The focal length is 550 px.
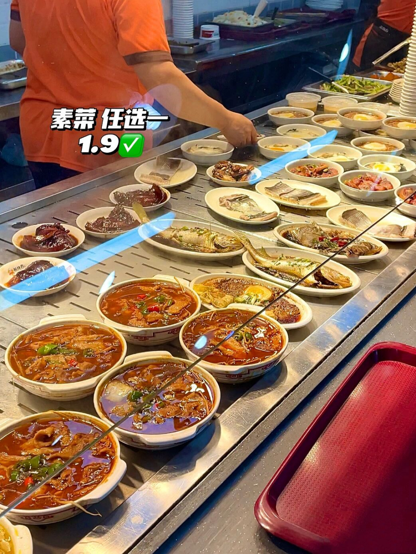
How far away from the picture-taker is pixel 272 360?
1.37 metres

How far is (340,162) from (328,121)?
0.47 meters

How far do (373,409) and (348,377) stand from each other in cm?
11

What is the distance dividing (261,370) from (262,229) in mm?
445

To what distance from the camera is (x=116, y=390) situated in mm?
1099

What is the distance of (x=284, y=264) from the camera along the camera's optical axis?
1484 mm

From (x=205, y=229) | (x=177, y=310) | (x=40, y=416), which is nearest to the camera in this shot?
(x=40, y=416)

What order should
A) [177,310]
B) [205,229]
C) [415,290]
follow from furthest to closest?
1. [415,290]
2. [205,229]
3. [177,310]

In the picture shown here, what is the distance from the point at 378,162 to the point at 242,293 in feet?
4.02

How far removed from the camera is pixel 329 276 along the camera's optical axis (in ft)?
5.80

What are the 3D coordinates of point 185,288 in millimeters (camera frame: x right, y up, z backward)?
(-52, -26, -1248)

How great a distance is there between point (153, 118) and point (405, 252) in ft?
3.60

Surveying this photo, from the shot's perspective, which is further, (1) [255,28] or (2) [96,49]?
(1) [255,28]

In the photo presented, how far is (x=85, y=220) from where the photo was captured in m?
1.35

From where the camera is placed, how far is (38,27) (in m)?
1.21

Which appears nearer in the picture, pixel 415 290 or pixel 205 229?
pixel 205 229

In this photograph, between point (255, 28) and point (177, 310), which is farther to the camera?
point (255, 28)

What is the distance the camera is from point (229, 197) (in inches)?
66.4

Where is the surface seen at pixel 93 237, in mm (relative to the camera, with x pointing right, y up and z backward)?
(-268, 92, -1281)

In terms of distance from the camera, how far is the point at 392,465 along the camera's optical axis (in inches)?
51.3

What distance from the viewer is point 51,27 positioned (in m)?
1.22

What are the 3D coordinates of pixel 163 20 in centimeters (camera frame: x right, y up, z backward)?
(-11, 62, -132)

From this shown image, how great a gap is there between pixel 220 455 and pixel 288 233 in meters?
0.69
